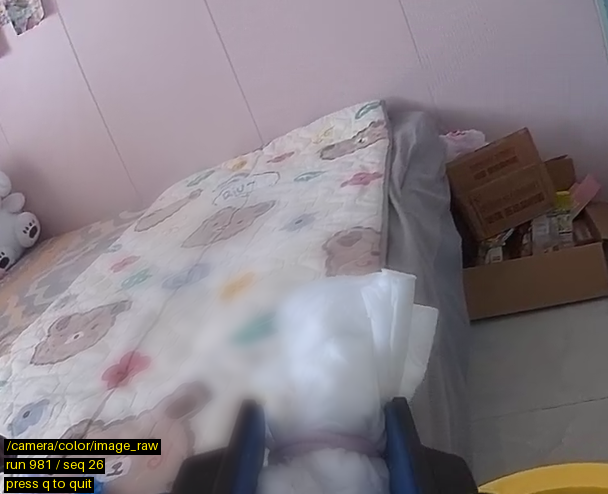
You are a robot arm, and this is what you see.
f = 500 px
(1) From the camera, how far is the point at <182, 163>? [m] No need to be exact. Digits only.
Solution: 1.9
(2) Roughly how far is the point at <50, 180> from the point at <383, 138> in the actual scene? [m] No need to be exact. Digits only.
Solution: 1.6
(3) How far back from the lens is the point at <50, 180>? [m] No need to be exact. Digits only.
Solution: 2.1
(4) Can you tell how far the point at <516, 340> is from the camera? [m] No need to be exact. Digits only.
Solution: 1.2
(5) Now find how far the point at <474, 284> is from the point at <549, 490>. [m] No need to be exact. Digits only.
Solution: 1.1
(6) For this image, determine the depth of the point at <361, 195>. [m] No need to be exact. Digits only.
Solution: 0.9
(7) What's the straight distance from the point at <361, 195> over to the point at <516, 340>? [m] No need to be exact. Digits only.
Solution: 0.7
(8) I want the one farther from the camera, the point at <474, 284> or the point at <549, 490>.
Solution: point at <474, 284>
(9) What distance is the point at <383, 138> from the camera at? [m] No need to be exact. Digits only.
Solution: 1.3
